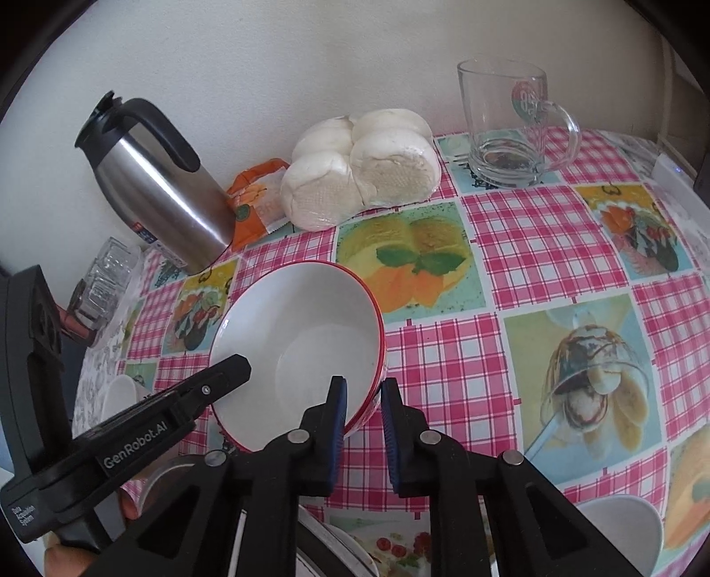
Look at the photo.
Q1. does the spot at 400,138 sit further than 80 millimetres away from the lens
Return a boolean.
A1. true

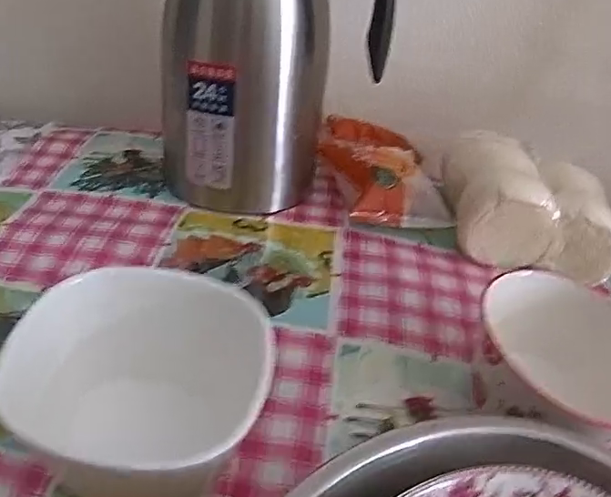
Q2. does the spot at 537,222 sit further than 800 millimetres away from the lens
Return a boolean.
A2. false

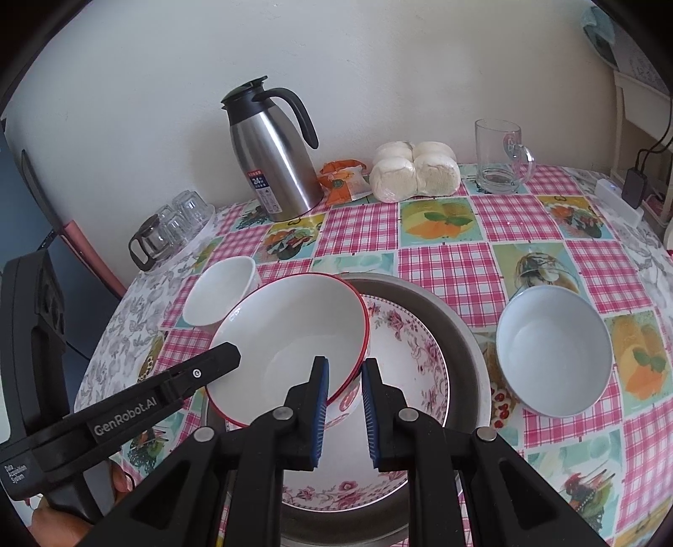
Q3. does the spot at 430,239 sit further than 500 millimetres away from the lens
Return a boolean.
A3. false

